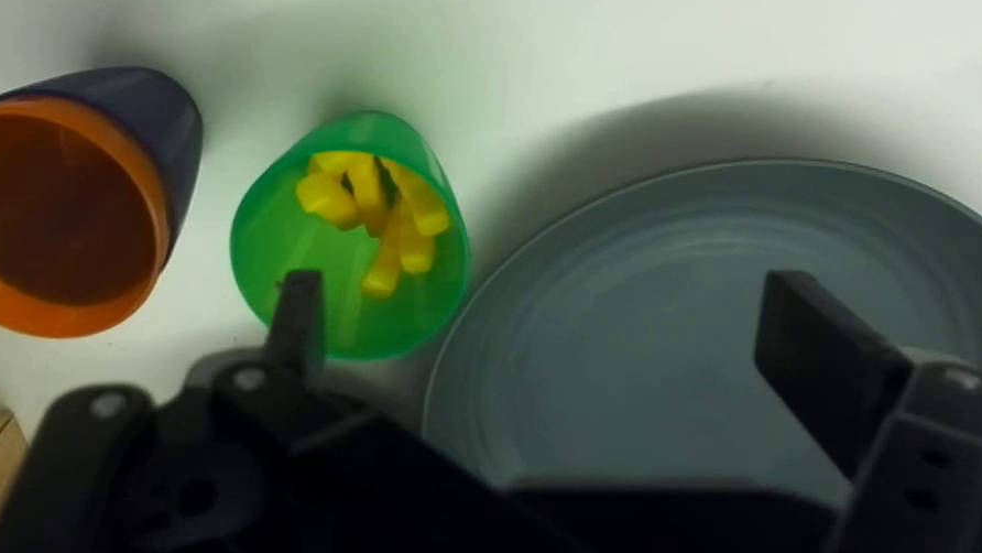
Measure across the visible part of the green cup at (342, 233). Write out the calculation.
Actual size ≈ 8.1 cm
Edge pixels: (290, 149), (414, 349)
Size in pixels = √((414 − 290)² + (349 − 149)²) = 235 px
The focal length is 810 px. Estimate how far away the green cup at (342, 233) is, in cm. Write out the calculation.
Depth = focal length × actual size ÷ size in pixels = 810 × 8.1 ÷ 235 = 27.9 cm
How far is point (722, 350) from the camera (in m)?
0.348
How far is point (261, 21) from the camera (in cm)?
31.0
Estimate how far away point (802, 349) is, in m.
0.142
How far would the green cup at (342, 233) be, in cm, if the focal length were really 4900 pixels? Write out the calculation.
Depth = focal length × actual size ÷ size in pixels = 4900 × 8.1 ÷ 235 = 168.9 cm
